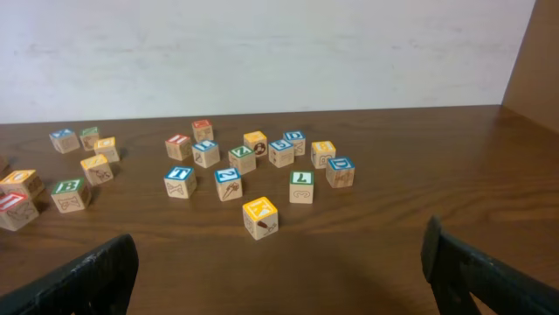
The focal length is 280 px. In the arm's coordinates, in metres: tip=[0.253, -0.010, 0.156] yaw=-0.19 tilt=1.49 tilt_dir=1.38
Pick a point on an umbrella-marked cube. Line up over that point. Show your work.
Umbrella-marked cube: at (18, 210)
Where the gripper would land: below the picture
Offset right in the picture ~ -0.309 m
Offset up in the picture ~ 0.189 m
Picture right, in the arm's axes = (cos(yaw), sin(yaw)) = (cos(-0.19), sin(-0.19)) = (0.982, -0.189)
Picture up, in the arm's axes = (-sin(yaw), cos(yaw)) = (0.189, 0.982)
Move = offset right * picture right + offset up * picture up = -0.309 * (0.982, -0.189) + 0.189 * (0.189, 0.982) = (-0.268, 0.244) m
Goal = tip + move = (0.253, -0.010) + (-0.268, 0.244) = (-0.015, 0.234) m
Distance to move = sqrt((-0.268)**2 + 0.244**2) = 0.362 m
Lined up already (within 0.02 m)? 0.362 >= 0.02, so no
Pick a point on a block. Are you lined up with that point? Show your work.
Block: at (258, 209)
Where the gripper would land: below the picture
Offset right in the picture ~ -0.026 m
Offset up in the picture ~ 0.175 m
Picture right, in the arm's axes = (cos(yaw), sin(yaw)) = (cos(-0.19), sin(-0.19)) = (0.982, -0.189)
Picture up, in the arm's axes = (-sin(yaw), cos(yaw)) = (0.189, 0.982)
Move = offset right * picture right + offset up * picture up = -0.026 * (0.982, -0.189) + 0.175 * (0.189, 0.982) = (0.008, 0.177) m
Goal = tip + move = (0.253, -0.010) + (0.008, 0.177) = (0.261, 0.167) m
Distance to move = sqrt(0.008**2 + 0.177**2) = 0.177 m
Lined up (within 0.02 m)? 0.177 >= 0.02, so no
